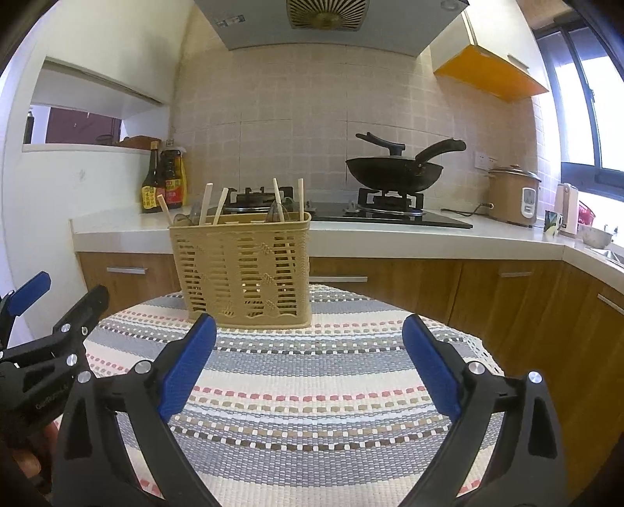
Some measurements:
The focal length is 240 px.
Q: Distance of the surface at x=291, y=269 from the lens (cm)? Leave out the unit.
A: 29.0
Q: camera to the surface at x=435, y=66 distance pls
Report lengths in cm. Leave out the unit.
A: 76.2
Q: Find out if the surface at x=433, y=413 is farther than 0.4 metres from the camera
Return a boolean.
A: false
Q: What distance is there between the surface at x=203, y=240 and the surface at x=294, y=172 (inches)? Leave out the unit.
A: 29.8
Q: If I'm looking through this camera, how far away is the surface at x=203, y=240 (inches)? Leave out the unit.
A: 10.7
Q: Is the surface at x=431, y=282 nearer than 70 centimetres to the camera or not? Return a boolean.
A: true
